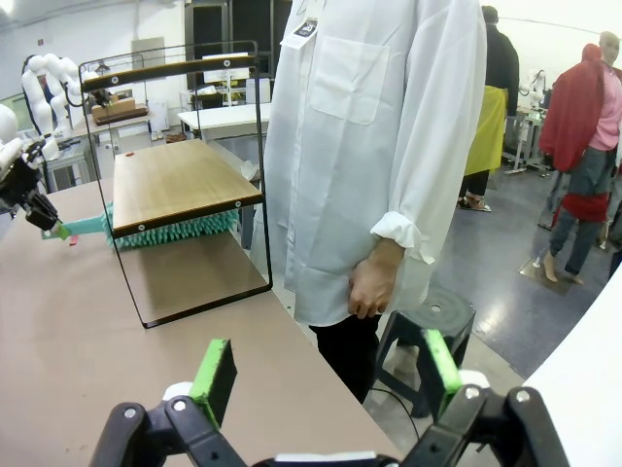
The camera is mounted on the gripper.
is the spot at [470, 291] further away than 80 centimetres from cam
(A) Yes
(B) No
(A)

Which is farther out, the spot at [182, 257] or the spot at [259, 351]?
(A) the spot at [182, 257]
(B) the spot at [259, 351]
(A)

Which lies at a shorter distance from the camera: the spot at [23, 356] or the spot at [520, 187]?
(A) the spot at [520, 187]
(B) the spot at [23, 356]
(B)

What distance separates the spot at [177, 415] from the camera?
(A) 9 centimetres
(B) 17 centimetres
(A)

Measure the spot at [259, 351] to the spot at [470, 291], straight line.
(A) 172 centimetres
(B) 373 centimetres
(C) 79 centimetres
(D) 809 centimetres
(A)

camera to the spot at [599, 174] distance pls
(A) 40 centimetres
(B) 148 centimetres
(C) 284 centimetres
(D) 77 centimetres
(B)

